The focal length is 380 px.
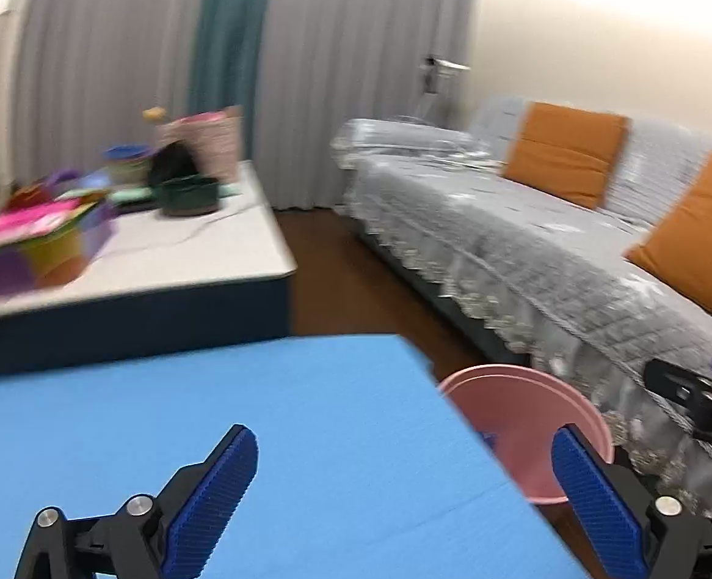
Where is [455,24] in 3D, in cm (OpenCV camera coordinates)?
(59.0, -180.3, 200.5)

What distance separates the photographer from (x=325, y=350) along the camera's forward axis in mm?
470

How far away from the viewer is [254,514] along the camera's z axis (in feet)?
0.846

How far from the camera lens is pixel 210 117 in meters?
0.837

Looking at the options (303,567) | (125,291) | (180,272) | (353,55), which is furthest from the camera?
(353,55)

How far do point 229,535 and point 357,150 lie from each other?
5.558 feet

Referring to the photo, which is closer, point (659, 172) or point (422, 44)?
point (659, 172)

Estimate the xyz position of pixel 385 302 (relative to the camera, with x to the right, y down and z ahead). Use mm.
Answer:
(98, 45, 1274)

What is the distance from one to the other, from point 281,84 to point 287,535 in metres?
2.206

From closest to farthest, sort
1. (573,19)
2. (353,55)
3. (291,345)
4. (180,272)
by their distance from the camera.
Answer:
1. (180,272)
2. (291,345)
3. (573,19)
4. (353,55)

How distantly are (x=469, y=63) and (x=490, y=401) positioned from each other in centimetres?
237.1

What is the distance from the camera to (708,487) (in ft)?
1.042

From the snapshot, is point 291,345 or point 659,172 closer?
point 291,345

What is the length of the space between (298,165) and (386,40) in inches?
38.20

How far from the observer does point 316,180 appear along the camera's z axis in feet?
7.414

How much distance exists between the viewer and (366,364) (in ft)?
1.484

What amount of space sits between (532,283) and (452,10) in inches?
88.16

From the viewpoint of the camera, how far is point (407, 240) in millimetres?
1253

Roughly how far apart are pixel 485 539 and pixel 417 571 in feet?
0.212

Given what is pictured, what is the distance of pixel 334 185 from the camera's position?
90.97 inches

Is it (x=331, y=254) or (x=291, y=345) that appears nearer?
(x=291, y=345)

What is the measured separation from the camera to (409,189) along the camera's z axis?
121.9cm

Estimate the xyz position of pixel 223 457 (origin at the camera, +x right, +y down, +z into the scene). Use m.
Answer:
(-0.036, 0.043, 0.088)
